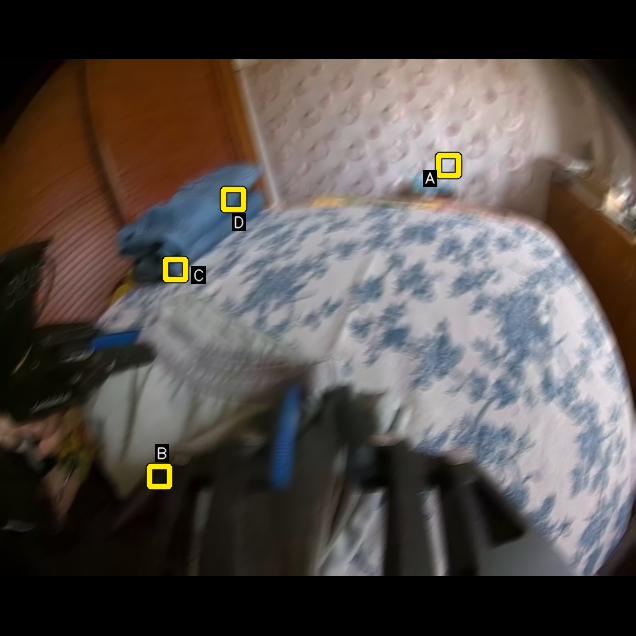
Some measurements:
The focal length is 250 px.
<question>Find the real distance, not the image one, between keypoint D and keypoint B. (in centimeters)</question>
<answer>~40.0 cm</answer>
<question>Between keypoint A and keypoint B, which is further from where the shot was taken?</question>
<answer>keypoint A</answer>
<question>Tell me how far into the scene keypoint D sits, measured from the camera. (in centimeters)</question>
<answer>~35.1 cm</answer>
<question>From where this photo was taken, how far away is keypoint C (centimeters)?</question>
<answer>~30.6 cm</answer>
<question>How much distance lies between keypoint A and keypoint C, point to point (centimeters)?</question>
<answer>~190.6 cm</answer>
